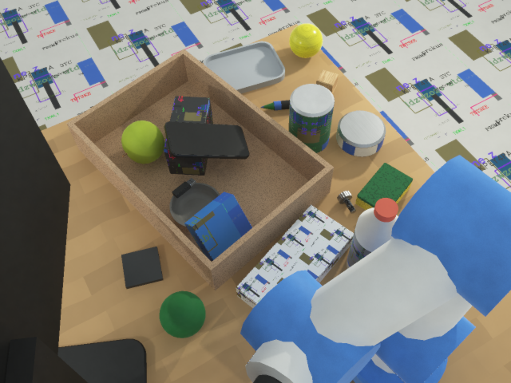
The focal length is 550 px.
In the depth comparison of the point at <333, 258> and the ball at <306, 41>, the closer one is the point at <333, 258>.
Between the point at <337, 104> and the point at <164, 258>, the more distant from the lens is the point at <337, 104>.
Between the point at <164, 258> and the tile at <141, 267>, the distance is 3.8 cm.
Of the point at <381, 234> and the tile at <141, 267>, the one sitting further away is the tile at <141, 267>.
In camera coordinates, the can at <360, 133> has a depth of 96.9 cm.
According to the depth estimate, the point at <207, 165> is 97.9 cm from the camera.
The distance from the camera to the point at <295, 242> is 85.7 cm.
